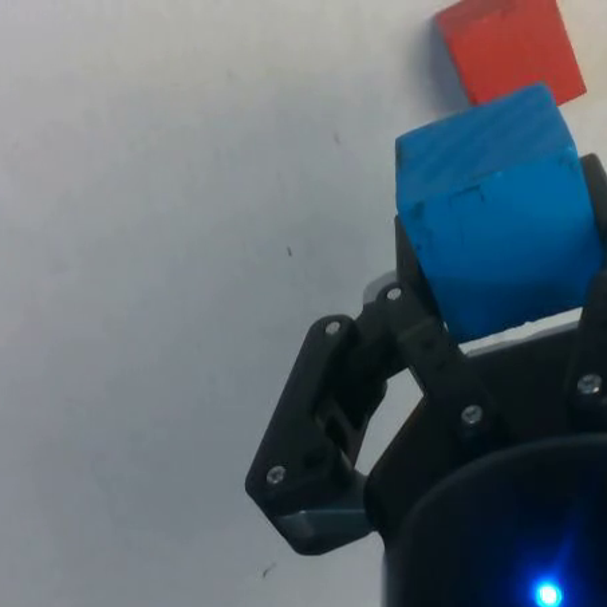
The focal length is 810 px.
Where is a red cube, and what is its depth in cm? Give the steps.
Pixel: (507, 48)
Edges: (449, 52), (574, 52)
Apparent size = 574 − 449 = 125 px
Real size ≈ 5.4 cm
Distance = focal length × real size ÷ apparent size = 810 × 5.4 ÷ 125 = 35.0 cm
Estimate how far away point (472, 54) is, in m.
0.36
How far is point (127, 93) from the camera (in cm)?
40.4
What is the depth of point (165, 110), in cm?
40.9
